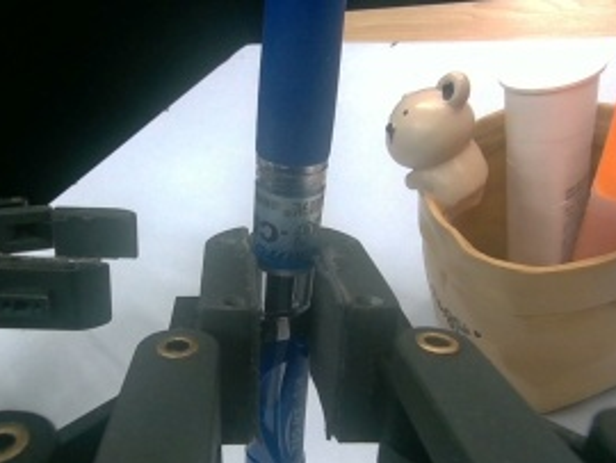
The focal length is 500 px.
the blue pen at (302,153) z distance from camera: 73 millimetres
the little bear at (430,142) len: 38 millimetres
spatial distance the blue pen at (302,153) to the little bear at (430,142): 91 millimetres
